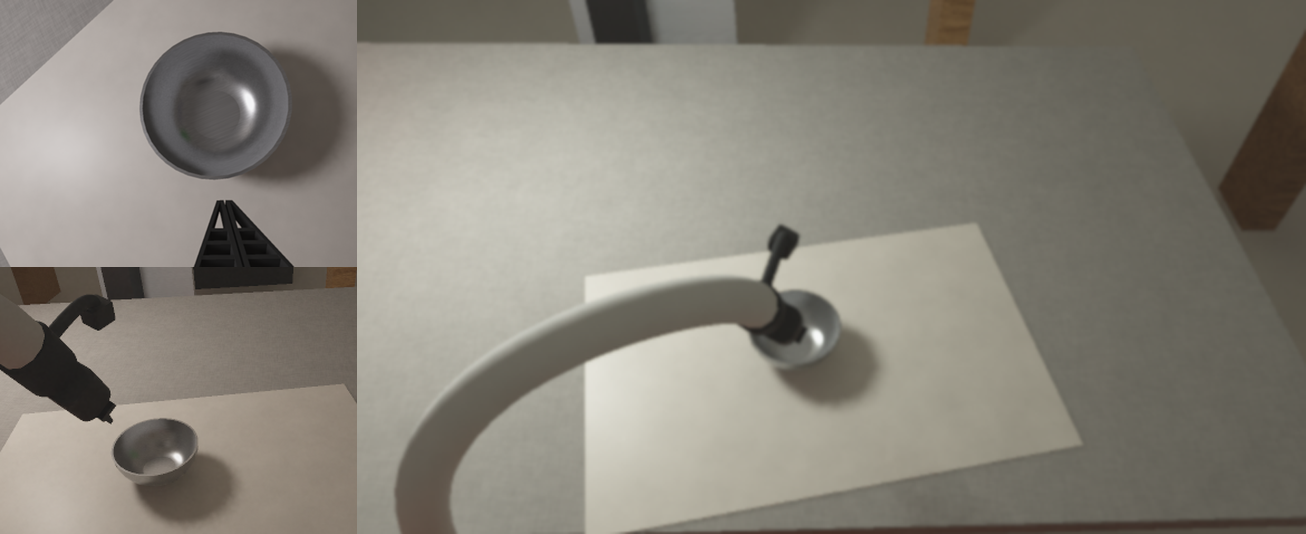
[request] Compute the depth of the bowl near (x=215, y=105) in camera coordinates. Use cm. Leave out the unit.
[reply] 27.4
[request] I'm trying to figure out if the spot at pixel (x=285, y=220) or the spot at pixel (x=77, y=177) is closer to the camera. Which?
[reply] spot at pixel (x=285, y=220)
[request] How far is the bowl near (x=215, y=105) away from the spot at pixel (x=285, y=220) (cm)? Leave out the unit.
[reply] 13.3
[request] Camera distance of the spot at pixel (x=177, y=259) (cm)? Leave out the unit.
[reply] 26.6
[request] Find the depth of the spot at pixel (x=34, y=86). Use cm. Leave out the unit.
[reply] 33.0
